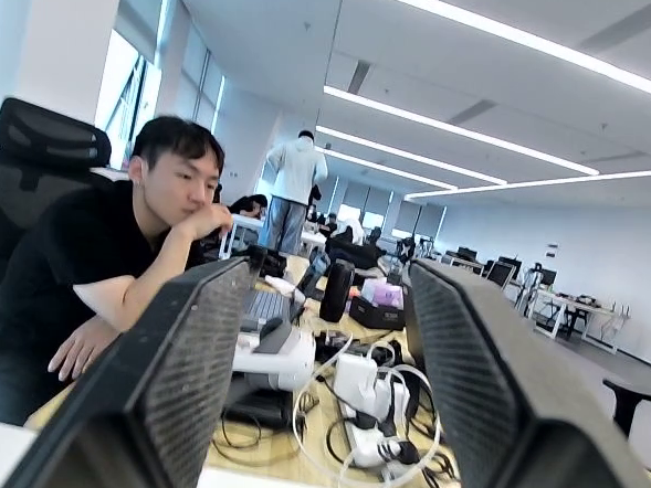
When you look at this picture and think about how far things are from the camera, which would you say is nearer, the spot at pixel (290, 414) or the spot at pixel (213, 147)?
spot at pixel (290, 414)
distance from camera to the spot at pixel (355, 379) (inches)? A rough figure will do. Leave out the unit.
24
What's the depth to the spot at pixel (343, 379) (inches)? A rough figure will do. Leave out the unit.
24
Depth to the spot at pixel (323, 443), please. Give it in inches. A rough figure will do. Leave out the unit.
21
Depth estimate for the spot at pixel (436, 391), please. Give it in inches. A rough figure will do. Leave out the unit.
3
